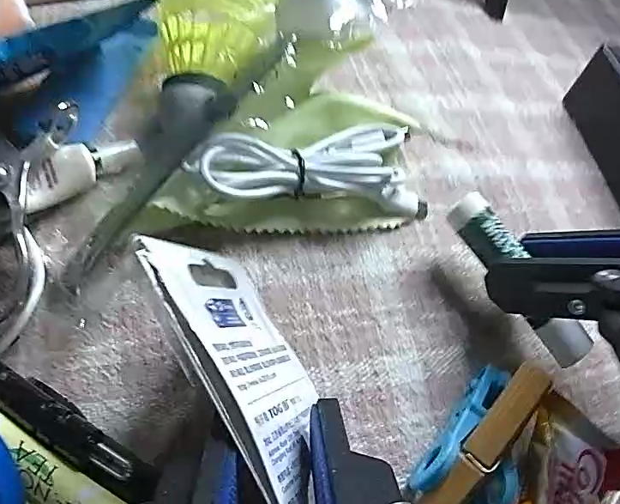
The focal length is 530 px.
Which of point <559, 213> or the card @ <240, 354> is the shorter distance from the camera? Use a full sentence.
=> Of point <559, 213> and the card @ <240, 354>, nearest the camera position is the card @ <240, 354>.
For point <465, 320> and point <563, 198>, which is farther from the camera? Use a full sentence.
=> Of point <465, 320> and point <563, 198>, the one sitting further away is point <563, 198>.
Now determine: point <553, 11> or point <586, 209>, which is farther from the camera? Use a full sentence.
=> As for point <553, 11> and point <586, 209>, the farther away is point <553, 11>.
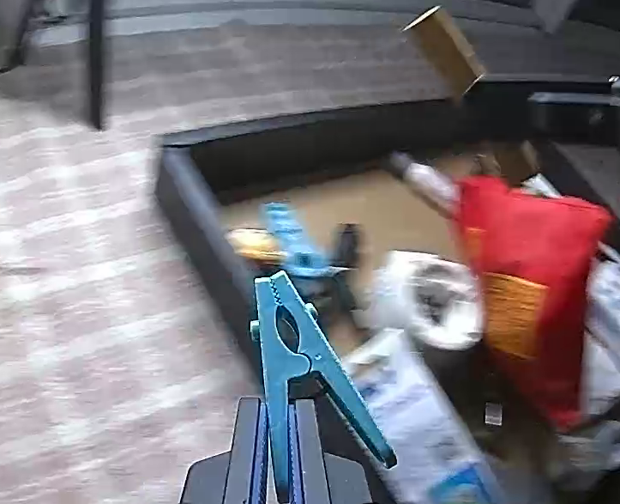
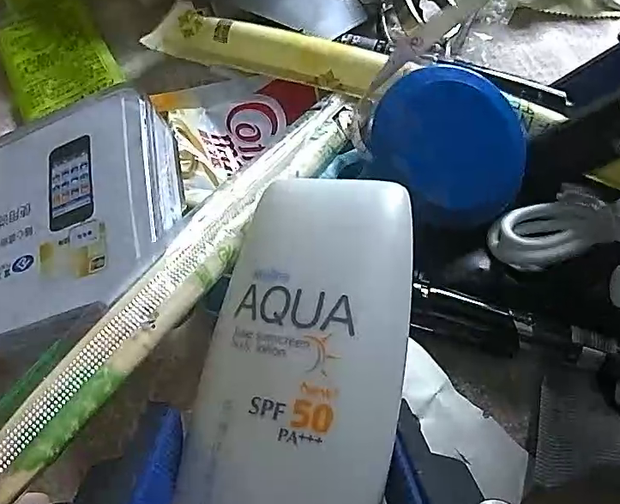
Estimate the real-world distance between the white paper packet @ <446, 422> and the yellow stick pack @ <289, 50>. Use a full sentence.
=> The white paper packet @ <446, 422> and the yellow stick pack @ <289, 50> sit about 12.3 cm from each other.
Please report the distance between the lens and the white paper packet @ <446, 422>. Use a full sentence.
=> The distance between the lens and the white paper packet @ <446, 422> is 12.9 cm.
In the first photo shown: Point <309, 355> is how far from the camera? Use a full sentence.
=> The distance between the camera and point <309, 355> comes out to 16.3 cm.
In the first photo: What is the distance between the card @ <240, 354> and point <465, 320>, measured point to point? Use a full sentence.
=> distance from the card @ <240, 354> to point <465, 320> is roughly 10.1 cm
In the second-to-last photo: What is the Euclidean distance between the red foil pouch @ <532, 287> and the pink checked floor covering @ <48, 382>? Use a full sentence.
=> A string stretched from the red foil pouch @ <532, 287> to the pink checked floor covering @ <48, 382> would measure 22.1 cm.
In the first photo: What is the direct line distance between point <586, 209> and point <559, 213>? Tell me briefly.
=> Straight-line distance, point <586, 209> to point <559, 213>: 2.0 cm.
